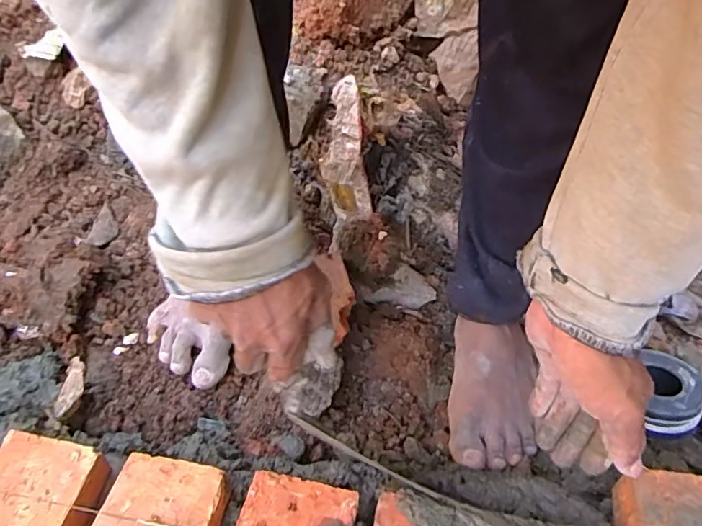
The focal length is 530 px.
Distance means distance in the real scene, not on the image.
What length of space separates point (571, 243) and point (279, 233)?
0.176 metres

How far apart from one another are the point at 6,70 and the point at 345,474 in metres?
0.718

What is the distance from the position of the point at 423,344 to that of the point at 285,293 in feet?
0.931

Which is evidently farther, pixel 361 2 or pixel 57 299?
pixel 361 2

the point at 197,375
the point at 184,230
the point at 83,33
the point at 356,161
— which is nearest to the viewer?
the point at 83,33

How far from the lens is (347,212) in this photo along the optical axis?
70.5cm

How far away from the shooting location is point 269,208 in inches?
12.90

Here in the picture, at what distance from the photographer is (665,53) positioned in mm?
233

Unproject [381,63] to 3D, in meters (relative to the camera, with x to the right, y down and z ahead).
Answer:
(0.046, -0.298, 0.782)

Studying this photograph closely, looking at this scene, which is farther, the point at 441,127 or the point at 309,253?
the point at 441,127

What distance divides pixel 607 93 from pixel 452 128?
51.5 centimetres

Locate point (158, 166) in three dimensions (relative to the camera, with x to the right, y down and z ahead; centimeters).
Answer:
(-11.0, -5.5, 30.0)

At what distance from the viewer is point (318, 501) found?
371mm

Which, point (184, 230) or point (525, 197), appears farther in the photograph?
point (525, 197)

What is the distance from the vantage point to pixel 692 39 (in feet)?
0.712

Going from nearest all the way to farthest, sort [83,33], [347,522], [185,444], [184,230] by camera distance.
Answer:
[83,33], [184,230], [347,522], [185,444]

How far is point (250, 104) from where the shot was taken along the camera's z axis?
302 mm

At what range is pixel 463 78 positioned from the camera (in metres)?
0.804

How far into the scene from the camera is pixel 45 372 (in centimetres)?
49.9

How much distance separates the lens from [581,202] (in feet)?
0.944

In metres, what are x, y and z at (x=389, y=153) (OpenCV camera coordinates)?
(0.050, -0.140, 0.675)

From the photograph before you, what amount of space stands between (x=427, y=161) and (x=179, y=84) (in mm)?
473

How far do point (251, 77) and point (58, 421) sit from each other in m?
0.351
